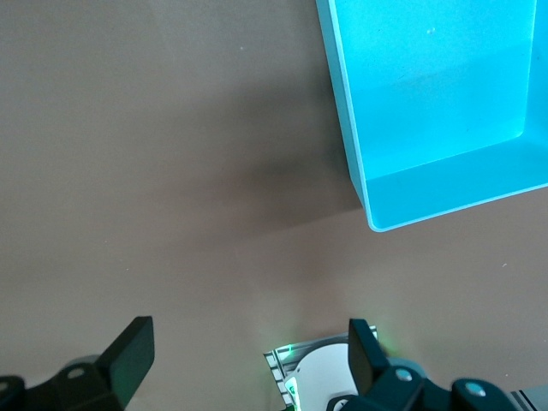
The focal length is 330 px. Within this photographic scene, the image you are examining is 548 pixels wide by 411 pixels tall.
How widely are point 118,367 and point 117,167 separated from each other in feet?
1.066

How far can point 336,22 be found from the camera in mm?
251

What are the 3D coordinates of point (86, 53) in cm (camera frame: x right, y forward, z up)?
(-19.4, 33.5, 15.6)

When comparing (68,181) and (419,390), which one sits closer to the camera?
(419,390)

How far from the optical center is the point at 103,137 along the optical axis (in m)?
0.376

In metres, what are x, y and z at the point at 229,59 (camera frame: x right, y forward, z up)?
(-0.048, 0.347, 0.155)

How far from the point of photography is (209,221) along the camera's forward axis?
0.438 m

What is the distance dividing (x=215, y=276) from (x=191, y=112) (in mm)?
236

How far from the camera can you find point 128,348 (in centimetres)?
12.3

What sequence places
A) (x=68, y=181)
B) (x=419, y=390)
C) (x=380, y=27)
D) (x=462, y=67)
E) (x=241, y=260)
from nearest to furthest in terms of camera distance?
(x=419, y=390) → (x=380, y=27) → (x=462, y=67) → (x=68, y=181) → (x=241, y=260)

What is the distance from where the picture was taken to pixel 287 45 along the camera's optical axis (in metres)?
0.345

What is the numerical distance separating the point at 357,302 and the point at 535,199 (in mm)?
292

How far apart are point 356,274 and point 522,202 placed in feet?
0.826

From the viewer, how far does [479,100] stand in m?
0.385

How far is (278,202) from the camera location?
43.2 centimetres

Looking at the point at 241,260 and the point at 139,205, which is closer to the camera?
the point at 139,205

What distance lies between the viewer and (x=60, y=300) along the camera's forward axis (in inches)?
19.04
